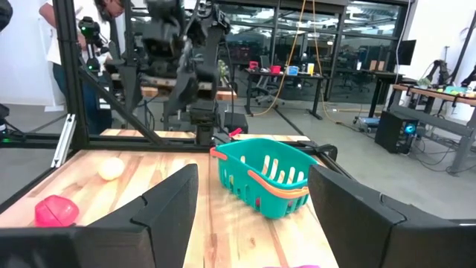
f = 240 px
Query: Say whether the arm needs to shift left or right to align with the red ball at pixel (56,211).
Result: Left.
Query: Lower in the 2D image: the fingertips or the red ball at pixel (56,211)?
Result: The red ball at pixel (56,211).
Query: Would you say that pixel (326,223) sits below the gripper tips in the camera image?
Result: Yes.
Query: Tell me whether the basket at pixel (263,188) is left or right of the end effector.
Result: Right.
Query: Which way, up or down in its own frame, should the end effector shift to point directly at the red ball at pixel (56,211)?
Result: Down.
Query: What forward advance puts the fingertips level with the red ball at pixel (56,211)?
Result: Around 0.217 meters.
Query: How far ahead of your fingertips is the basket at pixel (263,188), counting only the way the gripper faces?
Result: Around 0.286 meters.
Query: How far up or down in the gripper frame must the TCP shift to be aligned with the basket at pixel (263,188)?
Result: Down 0.197 meters.
